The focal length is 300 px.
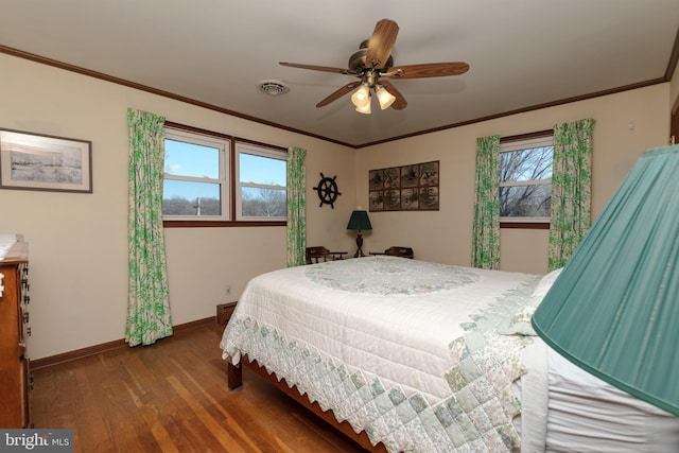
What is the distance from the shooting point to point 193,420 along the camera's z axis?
180 cm

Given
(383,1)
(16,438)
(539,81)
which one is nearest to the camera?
(16,438)

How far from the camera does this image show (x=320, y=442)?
164 cm

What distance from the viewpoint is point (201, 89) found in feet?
9.69

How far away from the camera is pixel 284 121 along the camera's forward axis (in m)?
3.89

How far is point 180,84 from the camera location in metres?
2.84

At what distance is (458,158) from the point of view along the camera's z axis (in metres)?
3.96

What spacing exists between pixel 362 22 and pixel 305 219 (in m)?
2.73

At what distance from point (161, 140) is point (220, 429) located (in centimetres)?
260

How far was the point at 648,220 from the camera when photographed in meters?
0.34

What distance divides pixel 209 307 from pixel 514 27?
3772 millimetres

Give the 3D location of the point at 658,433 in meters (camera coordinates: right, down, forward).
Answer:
(0.85, 0.55, 0.80)

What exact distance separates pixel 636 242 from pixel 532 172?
372cm

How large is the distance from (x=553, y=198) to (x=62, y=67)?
4.76 metres

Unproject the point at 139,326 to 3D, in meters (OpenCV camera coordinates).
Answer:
(-1.89, 0.94, 2.81)

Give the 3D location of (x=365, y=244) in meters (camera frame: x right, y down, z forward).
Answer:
(0.45, 0.31, 5.16)

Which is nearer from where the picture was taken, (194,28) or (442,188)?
(194,28)

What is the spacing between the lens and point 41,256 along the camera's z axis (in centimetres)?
240

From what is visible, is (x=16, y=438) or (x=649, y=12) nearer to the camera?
(x=16, y=438)

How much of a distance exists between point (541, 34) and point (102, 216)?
3804mm

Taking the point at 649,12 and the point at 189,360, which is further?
the point at 189,360

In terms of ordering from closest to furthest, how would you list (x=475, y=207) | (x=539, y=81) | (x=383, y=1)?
(x=383, y=1)
(x=539, y=81)
(x=475, y=207)

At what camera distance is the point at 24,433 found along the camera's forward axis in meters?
1.26
